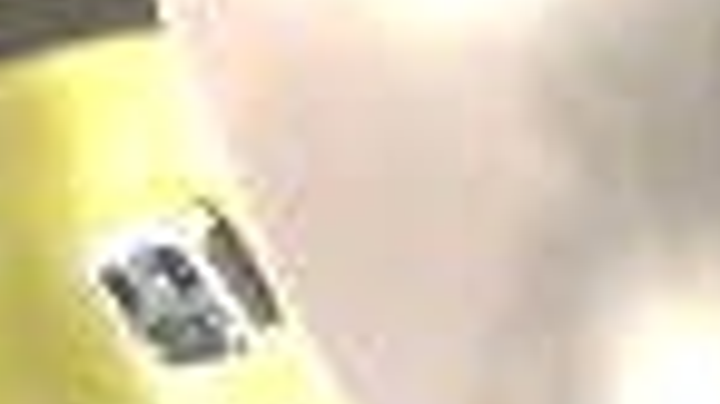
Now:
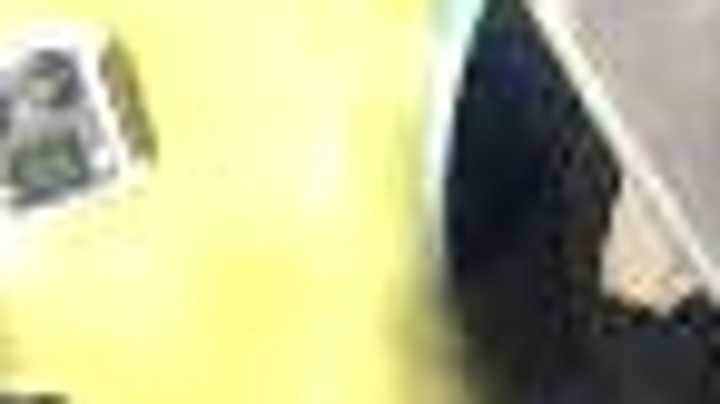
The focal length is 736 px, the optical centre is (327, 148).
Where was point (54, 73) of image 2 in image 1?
[170, 269]
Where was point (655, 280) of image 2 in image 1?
out of view
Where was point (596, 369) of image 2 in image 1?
out of view
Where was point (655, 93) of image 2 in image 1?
out of view
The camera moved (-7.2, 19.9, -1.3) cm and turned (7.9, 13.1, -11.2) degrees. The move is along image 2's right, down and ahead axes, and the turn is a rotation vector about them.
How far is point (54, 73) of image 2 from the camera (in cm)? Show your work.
In image 1: (170, 269)
Lens distortion: too large to triangulate
Depth ≈ 57.6 cm
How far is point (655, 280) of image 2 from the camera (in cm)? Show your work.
In image 1: out of view, so can't triangulate
Depth ≈ 78.1 cm
